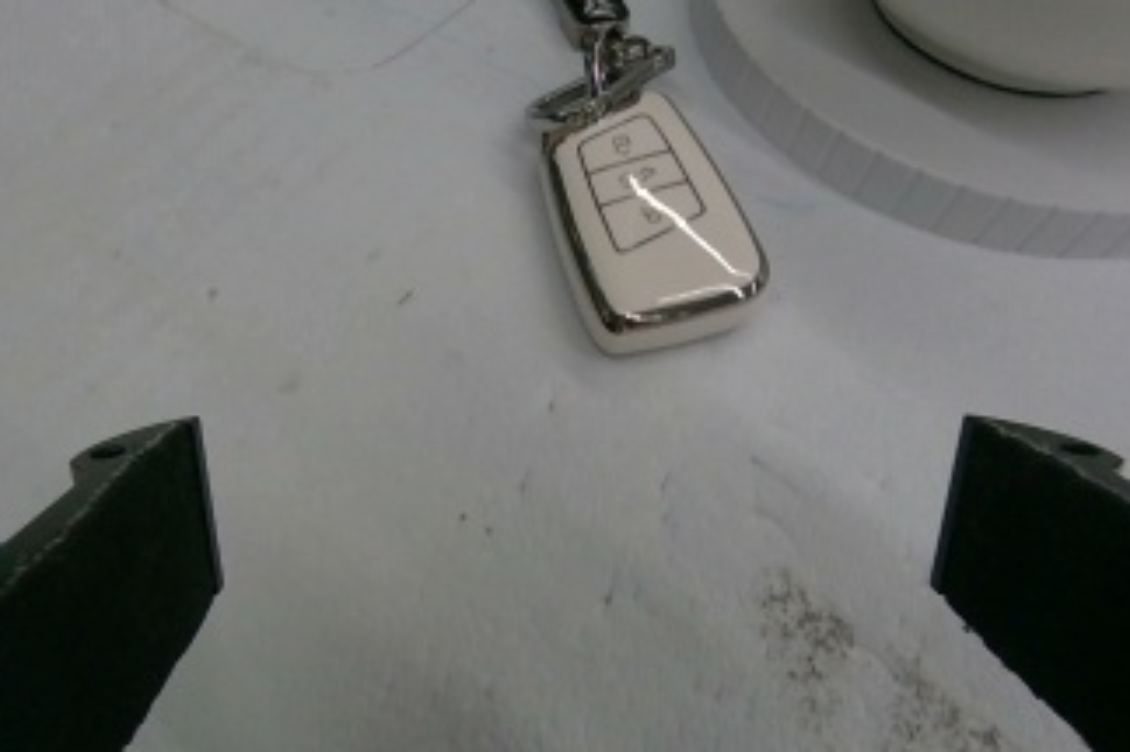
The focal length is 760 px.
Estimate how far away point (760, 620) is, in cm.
14.1
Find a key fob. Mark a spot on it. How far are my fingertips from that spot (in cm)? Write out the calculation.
Where the fingertips would meet: at (552, 459), depth ~ 11.2 cm
Key fob: at (655, 239), depth ~ 16.2 cm
Ahead = object depth - fingertip depth = 16.2 - 11.2 = 5.0 cm
Right of the fingertips ~ 2.6 cm
Down from the fingertips ~ -4.4 cm
Total distance = sqrt(ahead**2 + right**2 + down**2) = sqrt(5.0**2 + 2.6**2 + (-4.4)**2) = 7.1 cm
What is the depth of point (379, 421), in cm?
15.9
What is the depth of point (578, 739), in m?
0.131
